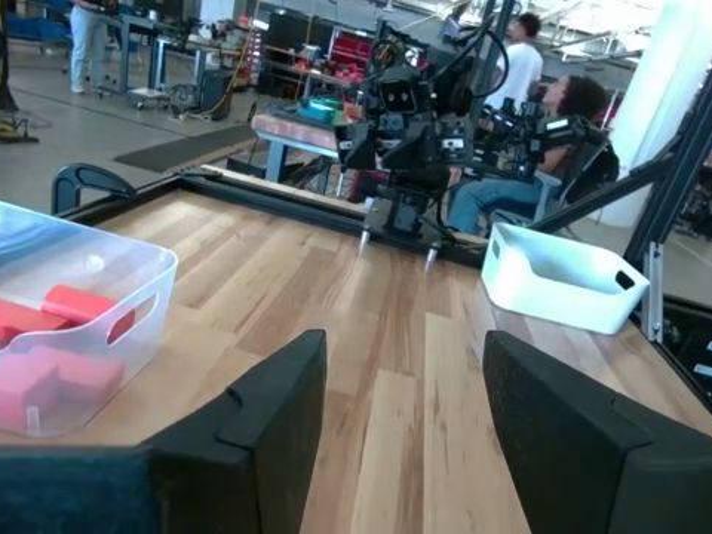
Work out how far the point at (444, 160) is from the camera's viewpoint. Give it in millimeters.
587

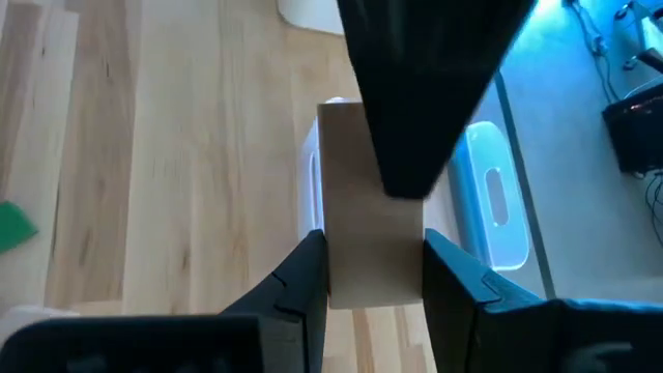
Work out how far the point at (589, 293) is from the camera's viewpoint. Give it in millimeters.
1785

